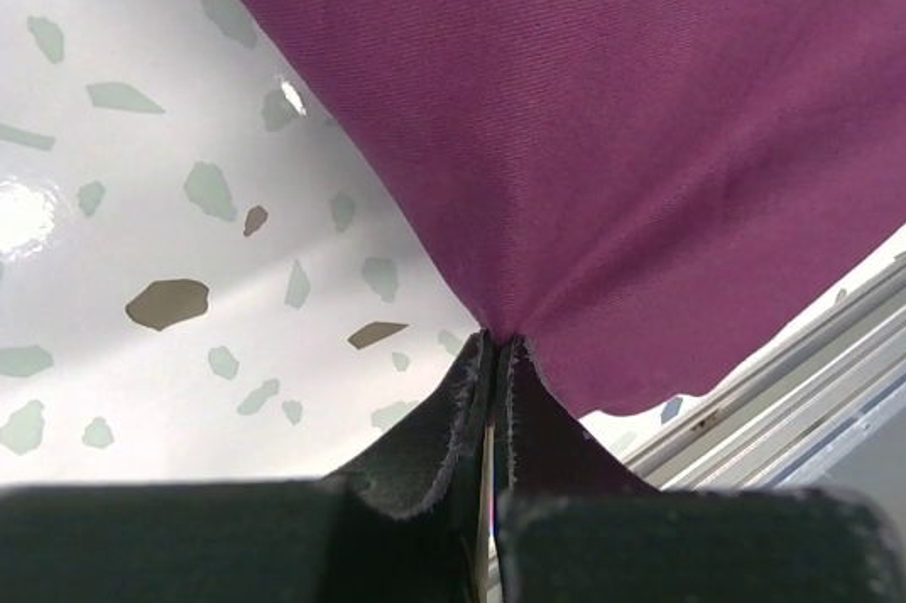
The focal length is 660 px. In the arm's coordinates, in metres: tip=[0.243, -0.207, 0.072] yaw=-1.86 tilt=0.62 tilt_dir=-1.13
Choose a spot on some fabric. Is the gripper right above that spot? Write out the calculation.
Fabric: at (653, 66)
Spot straight below the gripper: (476, 311)
Gap right in the image: about 0.053 m
Gap up in the image: about 0.053 m
Image right, in the arm's axes = (cos(yaw), sin(yaw)) = (cos(-1.86), sin(-1.86)) = (-0.285, -0.958)
Image up, in the arm's axes = (-sin(yaw), cos(yaw)) = (0.958, -0.285)
Move = gap right * image right + gap up * image up = 0.053 * (-0.285, -0.958) + 0.053 * (0.958, -0.285) = (0.036, -0.066) m
New position = tip + move = (0.243, -0.207) + (0.036, -0.066) = (0.279, -0.273) m
Distance to move = sqrt(0.036^2 + (-0.066)^2) = 0.075 m
Lined up (within 0.02 m)? 0.075 >= 0.02, so no
